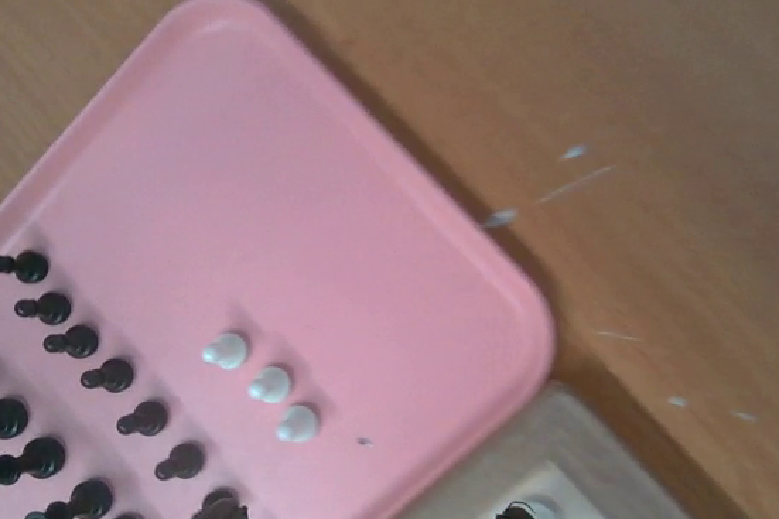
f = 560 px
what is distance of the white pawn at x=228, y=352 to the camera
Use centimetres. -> 23.6
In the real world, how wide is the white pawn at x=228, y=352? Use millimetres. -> 18
